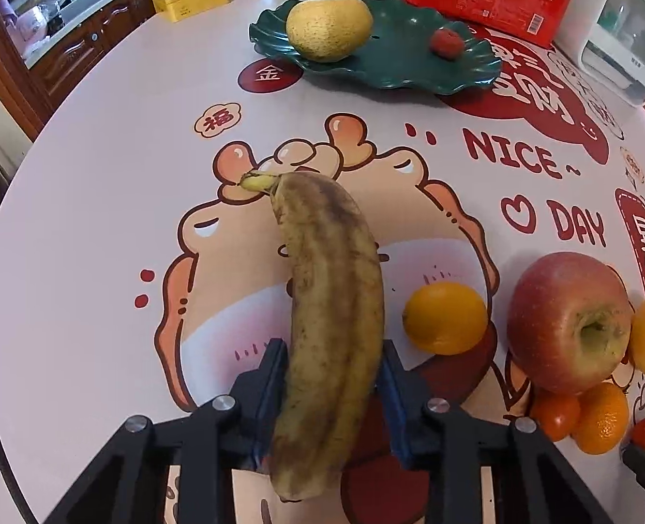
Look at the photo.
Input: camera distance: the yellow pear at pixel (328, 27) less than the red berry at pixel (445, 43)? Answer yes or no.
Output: yes
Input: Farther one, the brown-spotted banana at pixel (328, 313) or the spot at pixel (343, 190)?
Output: the spot at pixel (343, 190)
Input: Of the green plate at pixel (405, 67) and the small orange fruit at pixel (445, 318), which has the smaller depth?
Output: the small orange fruit
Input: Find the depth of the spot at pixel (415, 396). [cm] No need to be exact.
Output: 8 cm
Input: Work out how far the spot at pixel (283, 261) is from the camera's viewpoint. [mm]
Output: 145 mm
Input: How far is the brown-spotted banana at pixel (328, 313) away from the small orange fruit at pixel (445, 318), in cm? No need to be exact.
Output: 5 cm
